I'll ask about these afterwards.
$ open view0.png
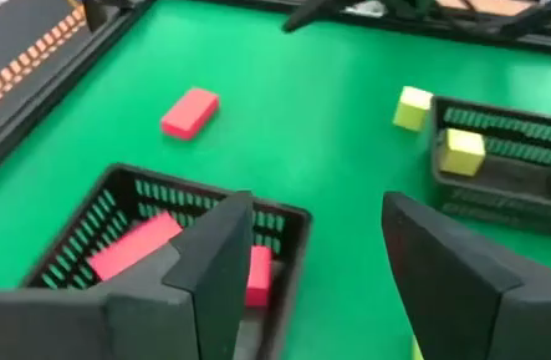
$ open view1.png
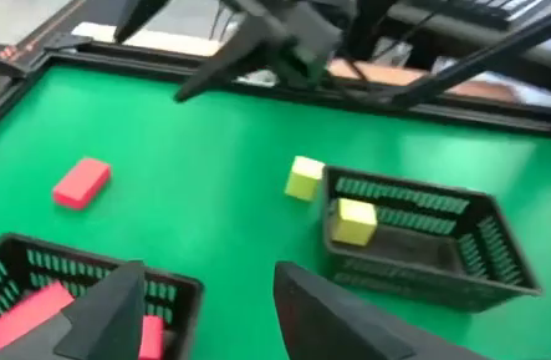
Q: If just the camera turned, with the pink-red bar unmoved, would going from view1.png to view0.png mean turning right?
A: No.
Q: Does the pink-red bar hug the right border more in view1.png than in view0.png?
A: No.
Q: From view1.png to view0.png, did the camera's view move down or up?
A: Down.
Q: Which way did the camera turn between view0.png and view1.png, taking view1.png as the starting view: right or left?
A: Left.
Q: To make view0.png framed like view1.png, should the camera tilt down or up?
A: Up.
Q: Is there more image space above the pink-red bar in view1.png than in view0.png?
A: Yes.
